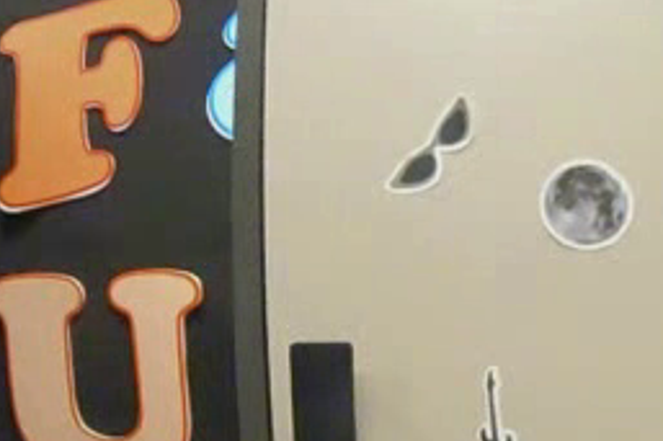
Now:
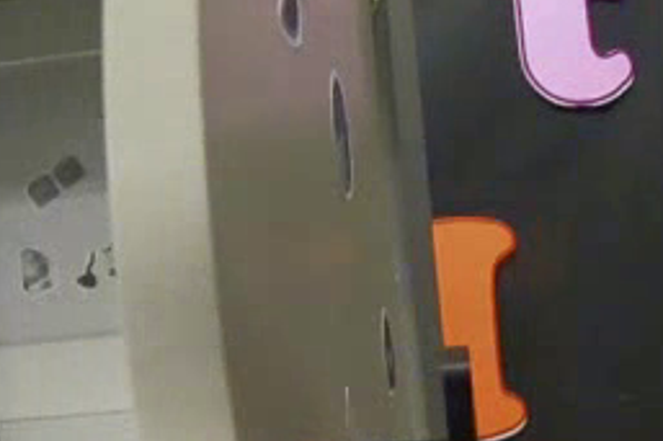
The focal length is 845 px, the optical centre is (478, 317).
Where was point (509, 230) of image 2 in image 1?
out of view
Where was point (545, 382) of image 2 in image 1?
out of view
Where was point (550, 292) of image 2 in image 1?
out of view
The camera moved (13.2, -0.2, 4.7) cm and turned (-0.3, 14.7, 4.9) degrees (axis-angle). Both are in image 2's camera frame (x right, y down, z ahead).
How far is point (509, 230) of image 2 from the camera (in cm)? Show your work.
Same point in image 1: out of view, so can't triangulate
Estimated depth: about 103.2 cm
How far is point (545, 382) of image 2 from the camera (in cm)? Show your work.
Same point in image 1: out of view, so can't triangulate
Estimated depth: about 104.2 cm
